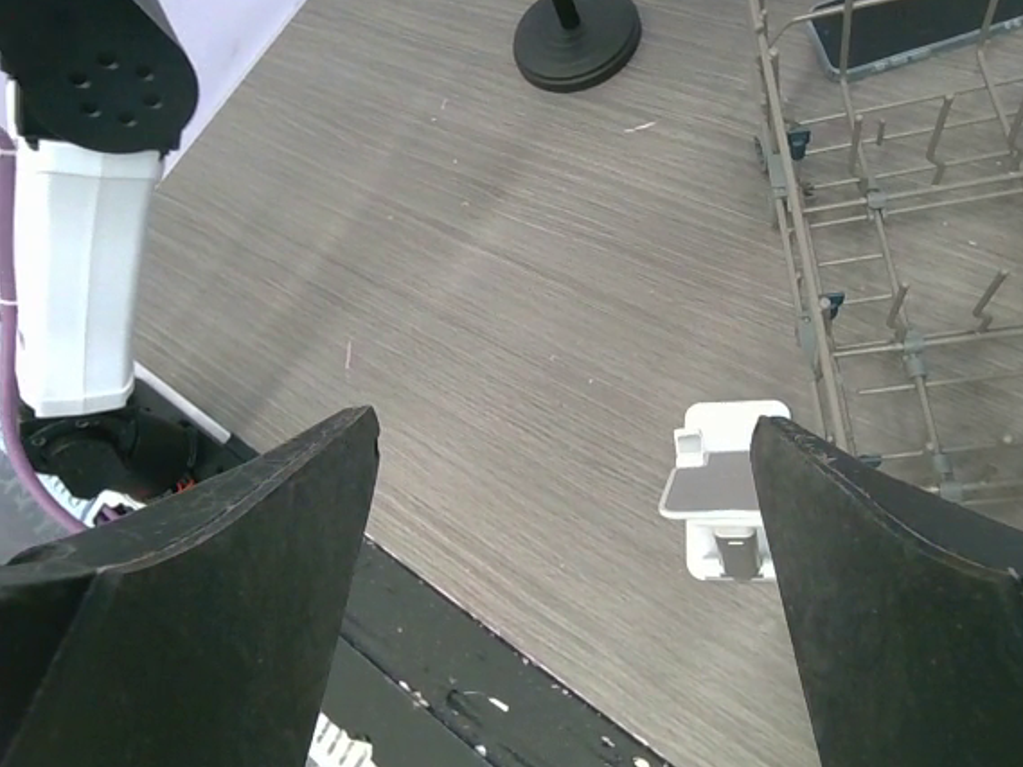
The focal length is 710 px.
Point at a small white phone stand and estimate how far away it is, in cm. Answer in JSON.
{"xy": [725, 494], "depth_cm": 33.7}
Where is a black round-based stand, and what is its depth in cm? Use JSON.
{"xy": [576, 45], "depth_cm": 58.8}
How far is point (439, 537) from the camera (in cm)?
47.7
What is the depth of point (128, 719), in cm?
7.0
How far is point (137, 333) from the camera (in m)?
0.625
